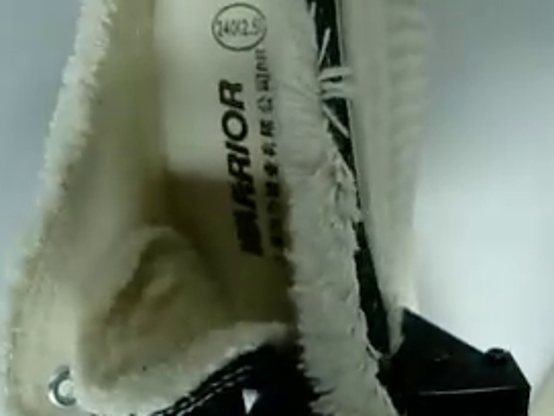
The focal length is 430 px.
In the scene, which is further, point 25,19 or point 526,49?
point 25,19

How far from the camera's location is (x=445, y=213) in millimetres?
154

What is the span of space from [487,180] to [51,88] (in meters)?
0.23

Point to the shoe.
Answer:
(241, 170)

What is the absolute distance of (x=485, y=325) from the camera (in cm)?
15.9

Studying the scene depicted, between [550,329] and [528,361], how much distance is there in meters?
0.02

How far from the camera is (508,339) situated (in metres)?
0.16

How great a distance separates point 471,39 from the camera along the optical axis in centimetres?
13.3

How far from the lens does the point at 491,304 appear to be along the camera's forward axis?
15.5 cm

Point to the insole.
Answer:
(218, 98)

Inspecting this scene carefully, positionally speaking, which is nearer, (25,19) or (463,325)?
(463,325)

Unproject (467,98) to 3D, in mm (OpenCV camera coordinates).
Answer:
(67, -39, 139)

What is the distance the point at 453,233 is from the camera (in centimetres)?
15.5

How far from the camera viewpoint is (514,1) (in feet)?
0.41

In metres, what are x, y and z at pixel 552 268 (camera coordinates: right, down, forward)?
(0.105, 0.026, 0.142)

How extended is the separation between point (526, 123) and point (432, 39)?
46mm

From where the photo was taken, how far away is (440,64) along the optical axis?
0.14 m

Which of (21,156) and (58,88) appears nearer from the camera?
(58,88)

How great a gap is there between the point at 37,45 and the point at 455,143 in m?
0.23
